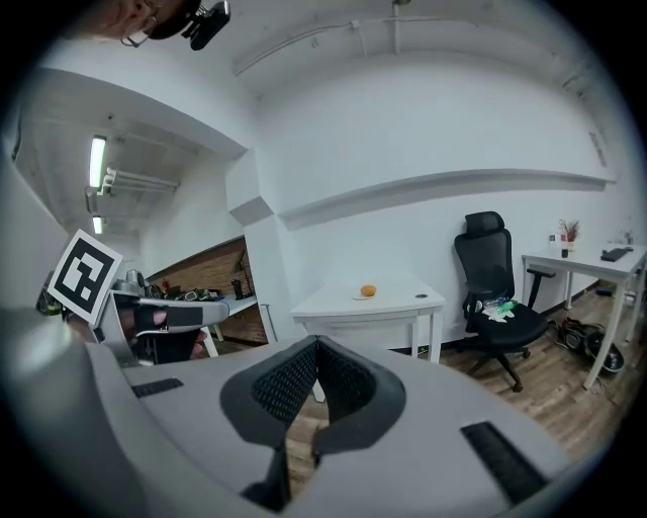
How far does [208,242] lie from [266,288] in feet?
3.572

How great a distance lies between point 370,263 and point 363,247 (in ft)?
0.476

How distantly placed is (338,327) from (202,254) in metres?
2.140

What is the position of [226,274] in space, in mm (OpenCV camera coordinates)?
(-1243, 197, 1781)

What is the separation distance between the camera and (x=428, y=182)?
3.302 ft

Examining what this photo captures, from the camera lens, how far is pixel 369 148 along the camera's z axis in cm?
99.1

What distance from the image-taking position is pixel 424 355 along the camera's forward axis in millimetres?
1109

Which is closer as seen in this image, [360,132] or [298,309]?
[298,309]

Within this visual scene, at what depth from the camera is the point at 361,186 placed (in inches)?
40.96

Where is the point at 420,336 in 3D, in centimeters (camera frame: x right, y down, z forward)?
(85.4, 68.0, 113.4)

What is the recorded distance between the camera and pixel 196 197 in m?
1.700

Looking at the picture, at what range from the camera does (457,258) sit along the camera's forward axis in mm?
992

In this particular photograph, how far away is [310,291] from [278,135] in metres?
1.547

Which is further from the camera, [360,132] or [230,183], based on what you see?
[230,183]

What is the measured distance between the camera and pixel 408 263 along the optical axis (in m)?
1.125

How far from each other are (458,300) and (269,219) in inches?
69.61

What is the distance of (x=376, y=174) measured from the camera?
0.998m

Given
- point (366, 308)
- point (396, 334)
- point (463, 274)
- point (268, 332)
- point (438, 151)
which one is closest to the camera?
point (366, 308)

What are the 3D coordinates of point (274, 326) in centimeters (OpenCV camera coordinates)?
(-46.5, 63.9, 135.6)

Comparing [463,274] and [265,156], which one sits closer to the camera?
[463,274]

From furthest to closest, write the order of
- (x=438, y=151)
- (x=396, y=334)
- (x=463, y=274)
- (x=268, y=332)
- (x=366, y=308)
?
(x=268, y=332), (x=396, y=334), (x=463, y=274), (x=438, y=151), (x=366, y=308)

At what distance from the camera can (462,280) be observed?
98.9cm

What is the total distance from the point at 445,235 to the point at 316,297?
1.104m
